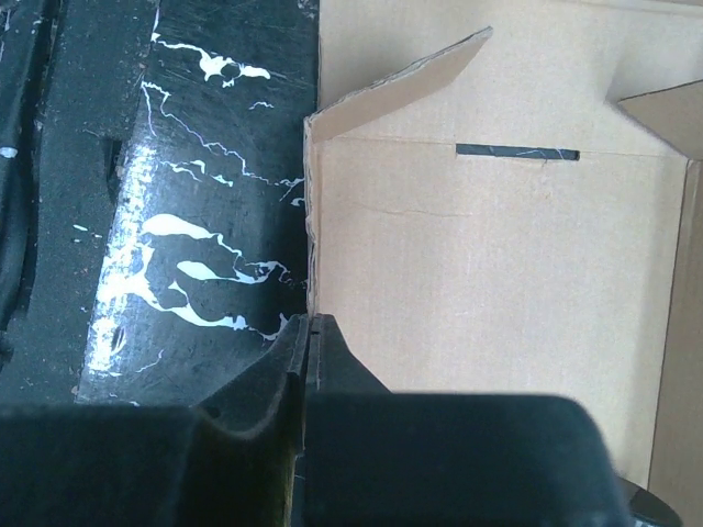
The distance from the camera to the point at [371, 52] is 19.0 cm.
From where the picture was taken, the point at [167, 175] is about 18.0 cm away.
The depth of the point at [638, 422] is 24.2 cm.
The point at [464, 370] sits 21.7 cm from the camera.
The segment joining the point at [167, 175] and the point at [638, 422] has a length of 25.1 cm.
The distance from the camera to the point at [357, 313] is 20.2 cm.
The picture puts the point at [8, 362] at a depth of 18.0 cm.
